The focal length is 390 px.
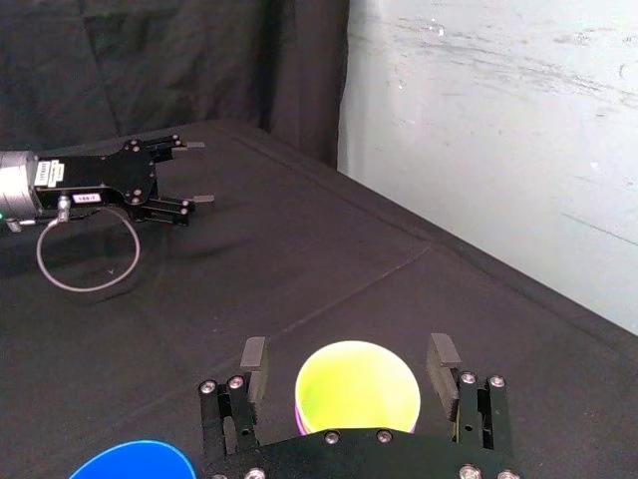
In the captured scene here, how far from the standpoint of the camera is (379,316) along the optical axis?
0.371 meters

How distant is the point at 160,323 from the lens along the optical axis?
1.178 feet

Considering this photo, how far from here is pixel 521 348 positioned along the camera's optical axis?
0.341 meters

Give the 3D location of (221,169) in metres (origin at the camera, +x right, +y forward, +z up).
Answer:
(-0.163, 0.634, 0.124)

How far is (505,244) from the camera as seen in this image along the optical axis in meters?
0.731

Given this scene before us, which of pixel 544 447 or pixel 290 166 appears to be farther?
pixel 290 166

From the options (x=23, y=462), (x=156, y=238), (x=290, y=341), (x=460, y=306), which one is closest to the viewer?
(x=23, y=462)

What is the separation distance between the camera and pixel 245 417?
145 millimetres

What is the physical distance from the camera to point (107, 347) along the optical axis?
0.335 metres

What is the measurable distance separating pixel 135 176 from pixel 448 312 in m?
0.321

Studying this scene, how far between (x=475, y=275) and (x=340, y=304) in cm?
15.4

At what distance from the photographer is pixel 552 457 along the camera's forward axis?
26.5 cm

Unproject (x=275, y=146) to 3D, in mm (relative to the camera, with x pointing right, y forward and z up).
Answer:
(-86, 715, 181)

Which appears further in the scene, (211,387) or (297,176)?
(297,176)

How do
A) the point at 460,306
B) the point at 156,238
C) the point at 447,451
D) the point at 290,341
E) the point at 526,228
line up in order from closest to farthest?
the point at 447,451
the point at 290,341
the point at 460,306
the point at 156,238
the point at 526,228

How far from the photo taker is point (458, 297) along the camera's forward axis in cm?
39.4

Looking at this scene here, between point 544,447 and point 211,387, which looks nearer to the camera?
point 211,387

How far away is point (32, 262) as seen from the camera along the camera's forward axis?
0.428 metres

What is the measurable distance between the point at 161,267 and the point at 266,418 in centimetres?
21.8

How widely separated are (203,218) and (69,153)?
361 mm

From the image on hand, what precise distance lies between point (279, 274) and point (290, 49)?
59.2 centimetres

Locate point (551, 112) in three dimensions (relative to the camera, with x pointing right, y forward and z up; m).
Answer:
(0.347, 0.590, 0.202)

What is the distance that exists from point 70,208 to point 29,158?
51 mm
